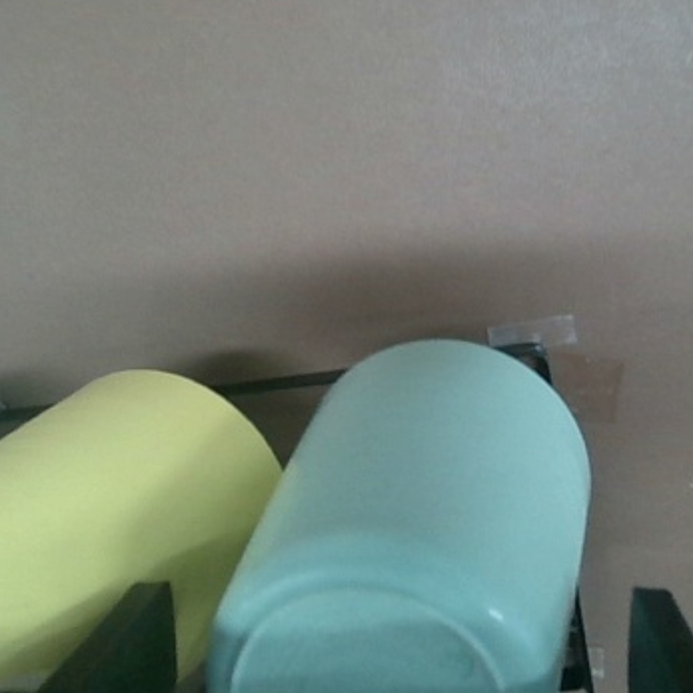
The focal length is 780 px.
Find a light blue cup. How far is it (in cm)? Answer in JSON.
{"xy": [392, 622], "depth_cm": 12.3}
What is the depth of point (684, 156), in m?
0.26
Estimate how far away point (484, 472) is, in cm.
14.6
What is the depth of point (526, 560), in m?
0.13
